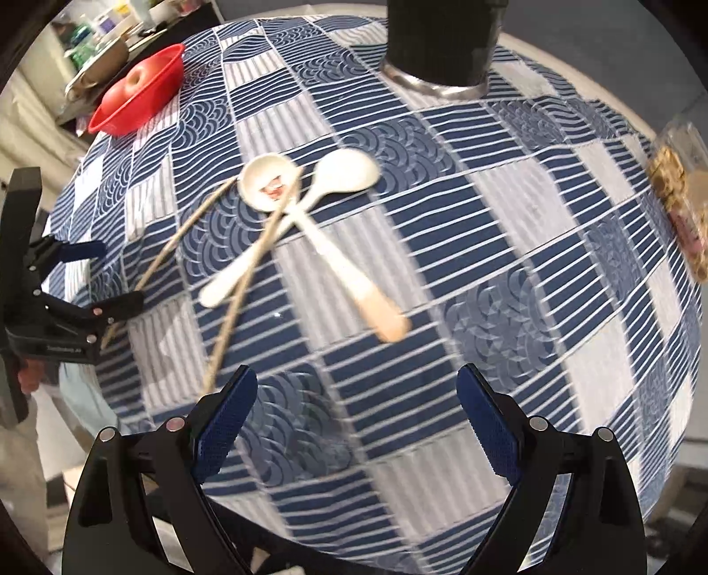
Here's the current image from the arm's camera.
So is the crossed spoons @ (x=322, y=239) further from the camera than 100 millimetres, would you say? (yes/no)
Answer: yes
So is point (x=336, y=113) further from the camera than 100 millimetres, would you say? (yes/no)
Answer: yes
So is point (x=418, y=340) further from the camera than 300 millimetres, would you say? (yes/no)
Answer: no
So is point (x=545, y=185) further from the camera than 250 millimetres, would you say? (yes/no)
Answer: no
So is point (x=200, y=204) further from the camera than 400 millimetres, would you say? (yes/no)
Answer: no
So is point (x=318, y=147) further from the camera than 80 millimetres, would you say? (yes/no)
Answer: yes
